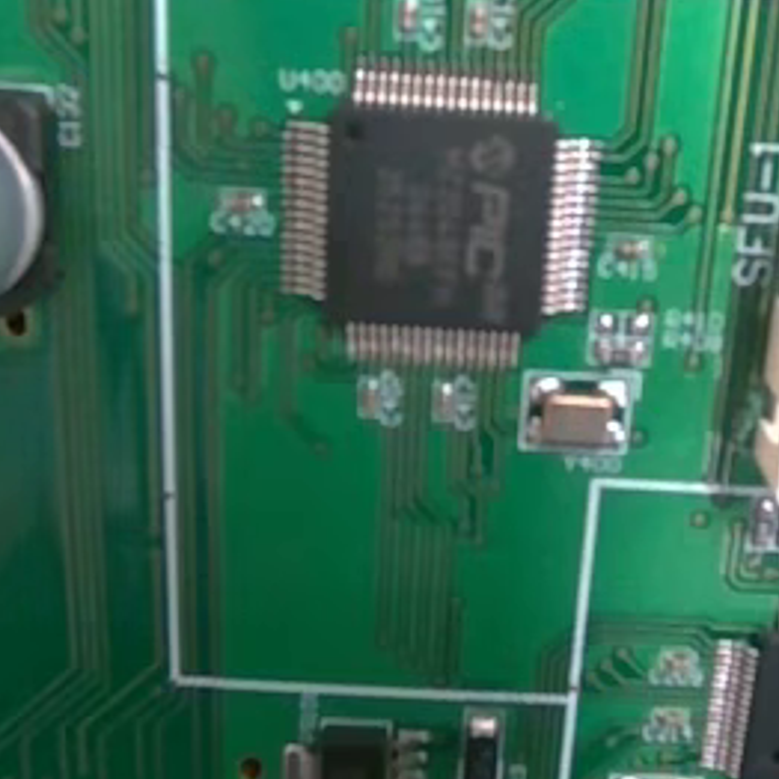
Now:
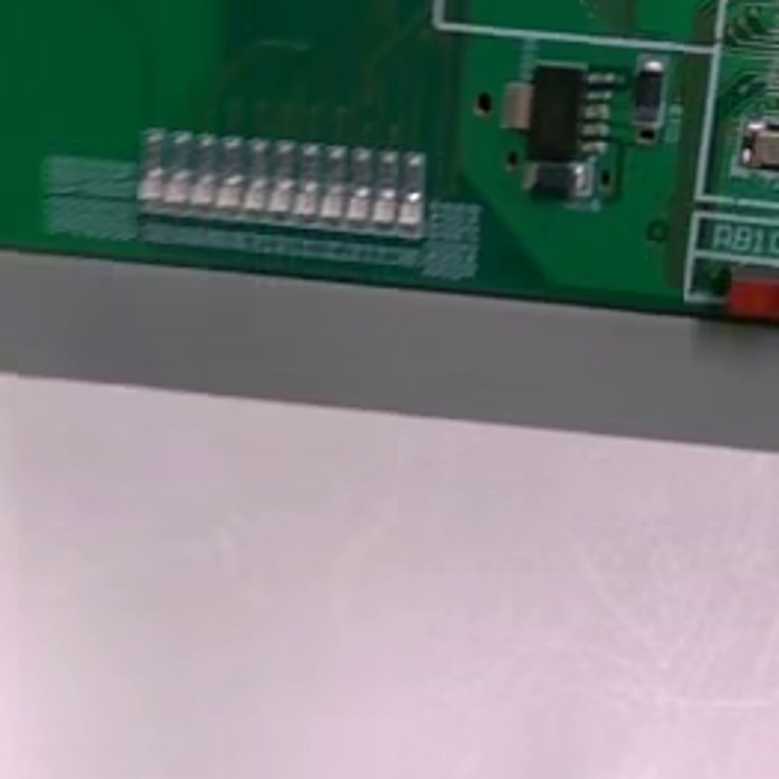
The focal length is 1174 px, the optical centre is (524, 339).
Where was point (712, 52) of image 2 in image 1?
[565, 701]
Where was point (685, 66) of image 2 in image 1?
[529, 720]
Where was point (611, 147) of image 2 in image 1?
out of view
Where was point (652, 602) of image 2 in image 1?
out of view
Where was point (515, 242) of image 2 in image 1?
out of view
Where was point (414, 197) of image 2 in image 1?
out of view
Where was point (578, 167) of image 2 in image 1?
out of view
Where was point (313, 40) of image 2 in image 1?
out of view
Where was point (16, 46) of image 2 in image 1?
out of view
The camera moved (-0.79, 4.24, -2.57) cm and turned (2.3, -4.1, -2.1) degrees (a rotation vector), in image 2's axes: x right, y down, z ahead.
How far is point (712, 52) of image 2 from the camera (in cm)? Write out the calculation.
In image 1: (565, 701)
Lens distortion: small
With the camera's turn undone = (565, 701) rotated by (-2.3, 4.1, 2.1) degrees = (636, 758)
Disparity in y = 758 - 52 = 706 px
Pixels from centre = 758 - 339 = 419 px
Depth = (focal length * move down - pixels from centre * move ahead) / disparity = (1174 * 4.24 - 419 * (-2.57)) / 706 = (4977.76 - (-1076.83)) / 706 = 6054.59 / 706 = 8.6 cm
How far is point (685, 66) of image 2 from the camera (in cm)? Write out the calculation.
In image 1: (529, 720)
Lens distortion: small
With the camera's turn undone = (529, 720) rotated by (-2.3, 4.1, 2.1) degrees = (599, 775)
Disparity in y = 775 - 66 = 709 px
Pixels from centre = 775 - 339 = 436 px
Depth = (focal length * move down - pixels from centre * move ahead) / disparity = (1174 * 4.24 - 436 * (-2.57)) / 709 = (4977.76 - (-1120.52)) / 709 = 6098.28 / 709 = 8.6 cm
